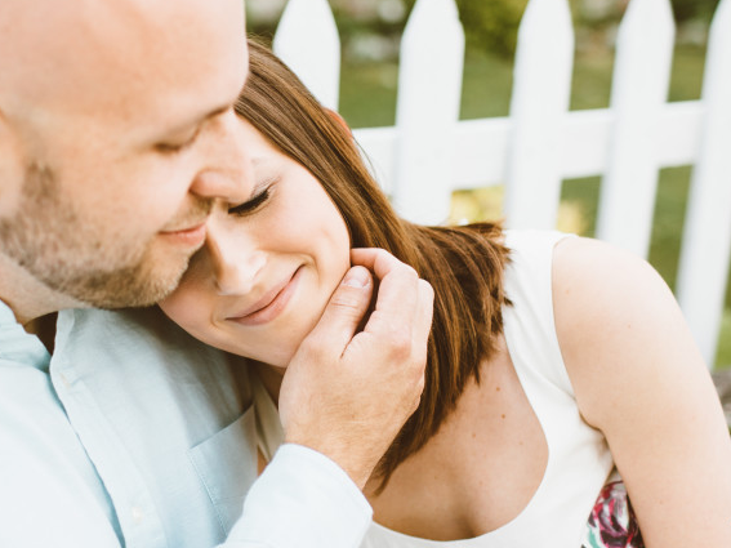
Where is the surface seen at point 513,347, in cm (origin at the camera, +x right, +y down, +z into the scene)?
(26, 13, 166)

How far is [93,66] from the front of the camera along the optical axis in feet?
3.35

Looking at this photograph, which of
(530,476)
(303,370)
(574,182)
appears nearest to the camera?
(303,370)

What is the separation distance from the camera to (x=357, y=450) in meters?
1.34

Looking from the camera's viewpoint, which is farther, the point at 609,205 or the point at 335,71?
the point at 609,205

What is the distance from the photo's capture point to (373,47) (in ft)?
31.7

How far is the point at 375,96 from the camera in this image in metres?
7.94

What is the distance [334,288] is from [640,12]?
1665 millimetres

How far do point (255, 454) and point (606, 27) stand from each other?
35.8 feet

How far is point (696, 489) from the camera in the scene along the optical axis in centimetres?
160

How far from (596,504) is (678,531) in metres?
0.14

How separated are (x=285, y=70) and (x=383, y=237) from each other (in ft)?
1.11

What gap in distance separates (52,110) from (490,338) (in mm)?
927

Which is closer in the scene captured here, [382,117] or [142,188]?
[142,188]

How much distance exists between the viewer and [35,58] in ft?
3.29

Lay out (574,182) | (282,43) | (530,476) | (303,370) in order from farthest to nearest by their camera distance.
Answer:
(574,182) → (282,43) → (530,476) → (303,370)

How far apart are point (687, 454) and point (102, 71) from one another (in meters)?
1.15

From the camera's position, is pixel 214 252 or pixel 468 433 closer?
pixel 214 252

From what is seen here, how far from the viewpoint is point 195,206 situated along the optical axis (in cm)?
121

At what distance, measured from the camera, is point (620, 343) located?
5.14 ft

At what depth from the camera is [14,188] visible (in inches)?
42.7

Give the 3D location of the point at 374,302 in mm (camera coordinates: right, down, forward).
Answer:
(14, 47, 1536)

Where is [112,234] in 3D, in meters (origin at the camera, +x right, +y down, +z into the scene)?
(-0.31, -0.05, 1.12)
